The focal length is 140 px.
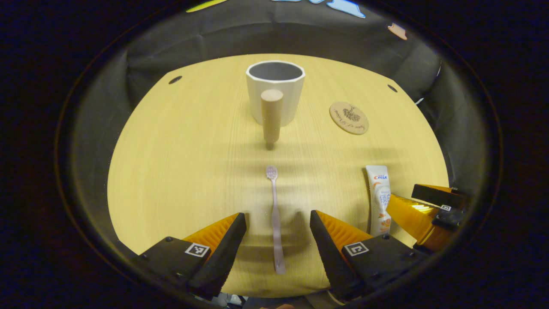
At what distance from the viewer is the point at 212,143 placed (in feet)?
0.62

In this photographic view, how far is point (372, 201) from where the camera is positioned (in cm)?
15.3

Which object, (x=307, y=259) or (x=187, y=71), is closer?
(x=307, y=259)

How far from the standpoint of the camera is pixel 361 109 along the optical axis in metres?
0.24

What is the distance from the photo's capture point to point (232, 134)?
19.5 cm

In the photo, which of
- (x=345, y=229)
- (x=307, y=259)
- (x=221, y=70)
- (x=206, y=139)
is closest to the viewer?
(x=345, y=229)

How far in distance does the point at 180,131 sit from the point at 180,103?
0.10 m

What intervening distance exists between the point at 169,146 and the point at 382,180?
1.149 ft

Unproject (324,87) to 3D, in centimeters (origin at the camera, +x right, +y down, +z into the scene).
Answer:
(11.3, -18.0, 25.8)

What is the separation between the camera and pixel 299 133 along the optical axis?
0.661 feet

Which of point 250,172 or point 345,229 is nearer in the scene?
point 345,229

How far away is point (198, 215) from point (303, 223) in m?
0.14

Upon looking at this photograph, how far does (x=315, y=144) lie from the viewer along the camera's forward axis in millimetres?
195

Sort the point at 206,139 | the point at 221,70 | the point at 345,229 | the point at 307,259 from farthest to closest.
the point at 221,70 > the point at 206,139 > the point at 307,259 > the point at 345,229

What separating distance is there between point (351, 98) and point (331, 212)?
0.27 meters

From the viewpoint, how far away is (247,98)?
0.23 metres

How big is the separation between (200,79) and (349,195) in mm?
437

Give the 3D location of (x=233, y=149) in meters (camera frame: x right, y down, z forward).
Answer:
(-0.058, -0.014, 0.186)

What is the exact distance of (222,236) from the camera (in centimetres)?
8.7

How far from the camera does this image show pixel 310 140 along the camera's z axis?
197 mm

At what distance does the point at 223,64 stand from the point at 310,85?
0.27m

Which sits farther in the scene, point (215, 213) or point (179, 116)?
point (179, 116)

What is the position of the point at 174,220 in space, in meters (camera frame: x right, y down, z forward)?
(-0.145, 0.103, 0.138)
